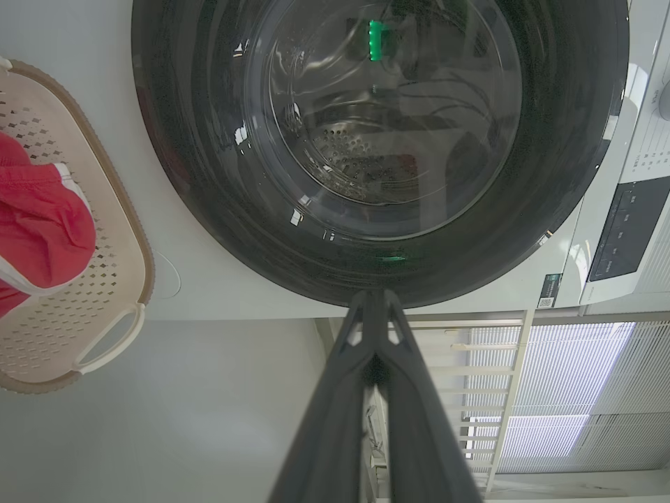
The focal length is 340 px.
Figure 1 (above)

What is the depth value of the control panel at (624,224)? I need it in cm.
41.1 cm
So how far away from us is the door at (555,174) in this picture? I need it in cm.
35.2 cm
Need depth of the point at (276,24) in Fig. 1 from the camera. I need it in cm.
37.9 cm
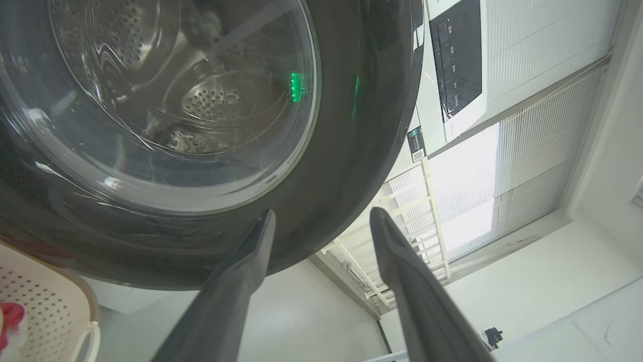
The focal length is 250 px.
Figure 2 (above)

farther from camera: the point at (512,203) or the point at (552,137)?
The point at (512,203)
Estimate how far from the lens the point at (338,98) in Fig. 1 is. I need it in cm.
42.4 cm
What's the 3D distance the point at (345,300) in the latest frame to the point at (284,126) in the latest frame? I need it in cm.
212.8 cm
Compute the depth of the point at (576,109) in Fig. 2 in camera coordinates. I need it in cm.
171.3 cm
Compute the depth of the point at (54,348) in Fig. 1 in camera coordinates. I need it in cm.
40.7 cm
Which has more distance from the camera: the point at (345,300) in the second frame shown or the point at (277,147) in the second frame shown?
The point at (345,300) in the second frame shown
